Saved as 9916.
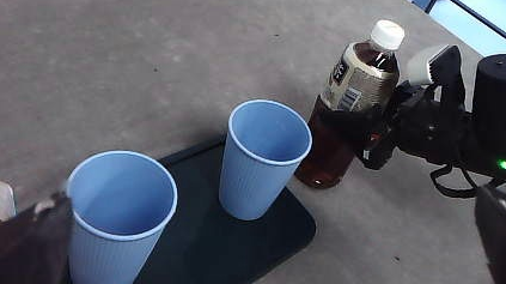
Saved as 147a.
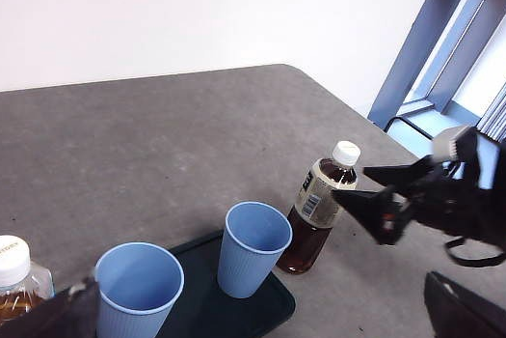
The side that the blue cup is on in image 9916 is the left.
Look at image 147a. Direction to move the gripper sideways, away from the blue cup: right.
